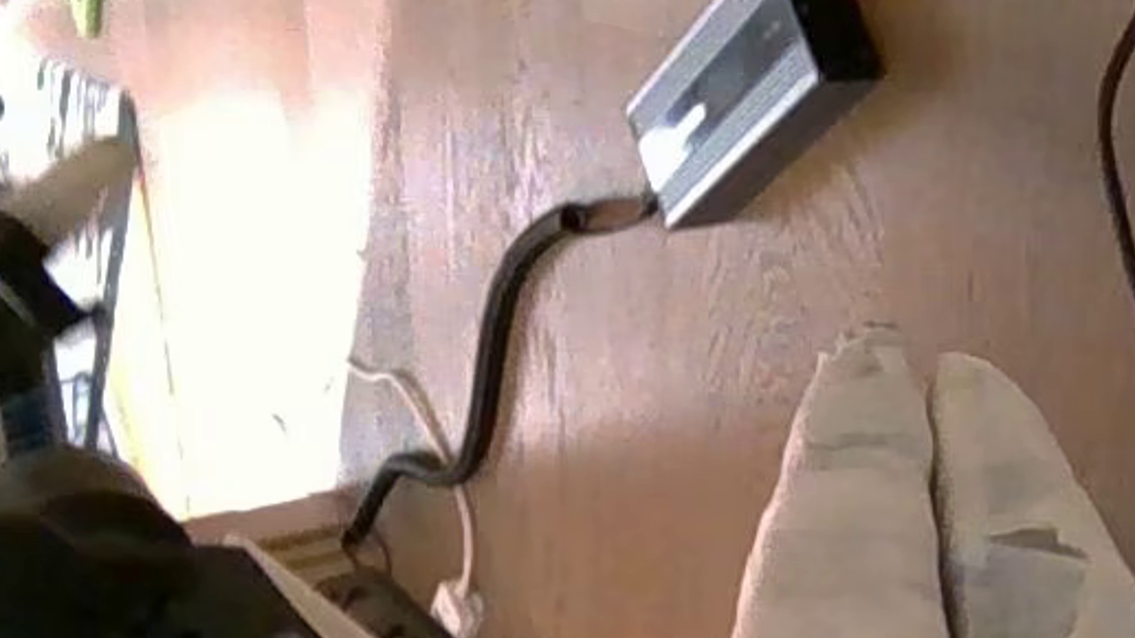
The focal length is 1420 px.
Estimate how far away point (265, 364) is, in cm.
199.6
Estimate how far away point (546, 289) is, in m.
1.29
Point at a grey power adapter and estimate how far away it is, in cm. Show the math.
Pixel: (773, 67)
Opposite edges: (698, 18), (818, 138)
Span in pixels = sqrt((818 - 698)^2 + (138 - 18)^2) = 170 px
True span ≈ 11.4 cm
Distance from the camera = focal length * true span / span in pixels = 1420 * 11.4 / 170 = 95.2 cm
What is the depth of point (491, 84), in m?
1.30
